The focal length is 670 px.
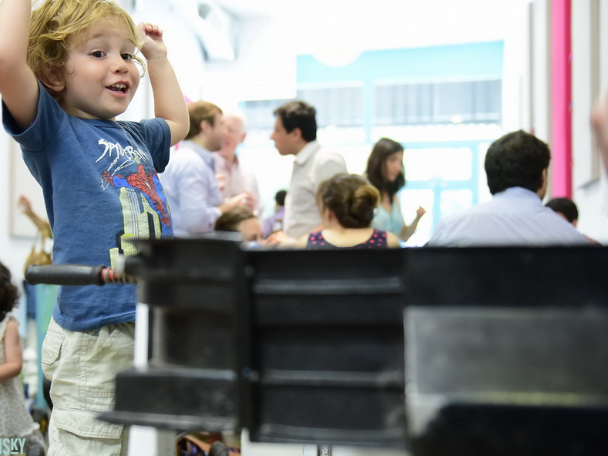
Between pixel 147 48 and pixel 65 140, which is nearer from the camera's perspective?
pixel 65 140

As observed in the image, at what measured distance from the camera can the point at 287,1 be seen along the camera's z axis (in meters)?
8.46

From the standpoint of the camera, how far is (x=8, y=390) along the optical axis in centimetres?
242

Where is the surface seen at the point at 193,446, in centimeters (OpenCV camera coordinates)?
(-42, 82, 250)

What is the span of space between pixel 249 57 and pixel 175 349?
9.06 meters

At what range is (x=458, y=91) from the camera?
9.58 m

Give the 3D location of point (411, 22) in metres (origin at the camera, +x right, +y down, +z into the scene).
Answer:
(1.45, -2.77, 9.02)

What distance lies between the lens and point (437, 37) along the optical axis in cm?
942

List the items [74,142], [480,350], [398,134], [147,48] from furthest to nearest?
1. [398,134]
2. [147,48]
3. [74,142]
4. [480,350]

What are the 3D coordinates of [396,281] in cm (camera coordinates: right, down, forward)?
(7, 4, 54)

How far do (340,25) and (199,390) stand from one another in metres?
6.51

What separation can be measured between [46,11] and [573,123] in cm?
335

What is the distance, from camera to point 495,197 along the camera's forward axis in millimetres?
2453

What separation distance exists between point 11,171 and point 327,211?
268 centimetres

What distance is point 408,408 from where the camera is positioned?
51 centimetres

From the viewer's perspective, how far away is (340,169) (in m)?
3.22

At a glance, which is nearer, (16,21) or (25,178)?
(16,21)

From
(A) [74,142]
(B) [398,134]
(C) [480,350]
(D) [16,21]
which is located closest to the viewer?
(C) [480,350]

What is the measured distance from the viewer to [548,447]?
49 cm

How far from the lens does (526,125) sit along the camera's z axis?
6.46 meters

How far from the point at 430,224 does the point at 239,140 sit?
5.75m

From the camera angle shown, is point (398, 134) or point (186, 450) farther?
point (398, 134)

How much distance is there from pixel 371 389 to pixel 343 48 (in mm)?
6519
